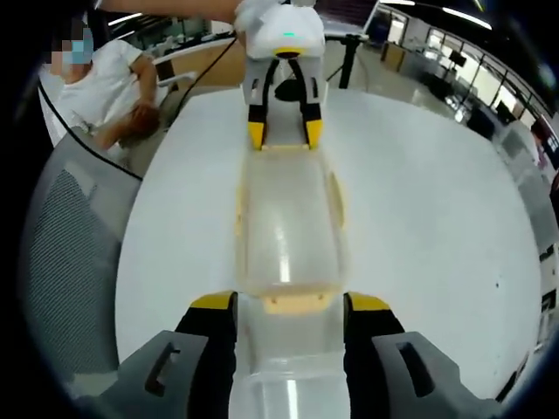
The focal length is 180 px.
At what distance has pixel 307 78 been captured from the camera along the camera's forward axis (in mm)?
171

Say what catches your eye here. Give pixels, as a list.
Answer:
- clear lid [284,384]

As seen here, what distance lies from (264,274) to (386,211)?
0.160 meters

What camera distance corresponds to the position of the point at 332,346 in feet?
0.445

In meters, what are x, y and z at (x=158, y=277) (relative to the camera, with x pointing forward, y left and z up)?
(0.161, 0.144, -0.072)

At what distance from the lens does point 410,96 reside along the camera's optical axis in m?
2.297

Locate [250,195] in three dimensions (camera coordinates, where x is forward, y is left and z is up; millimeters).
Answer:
(205, 41, 20)

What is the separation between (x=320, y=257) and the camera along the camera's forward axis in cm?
17.4

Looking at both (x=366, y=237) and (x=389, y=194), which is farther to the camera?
(x=389, y=194)

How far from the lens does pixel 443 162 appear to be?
0.859ft

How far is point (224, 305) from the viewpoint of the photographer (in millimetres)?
86

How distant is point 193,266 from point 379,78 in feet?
13.217

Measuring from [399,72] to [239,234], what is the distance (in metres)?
5.451

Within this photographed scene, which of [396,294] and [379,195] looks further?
[379,195]

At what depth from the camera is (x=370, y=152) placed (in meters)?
0.254

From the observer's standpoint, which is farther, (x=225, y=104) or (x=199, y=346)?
(x=225, y=104)

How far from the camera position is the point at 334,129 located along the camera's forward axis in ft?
0.910

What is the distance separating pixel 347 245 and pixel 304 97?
0.179 meters
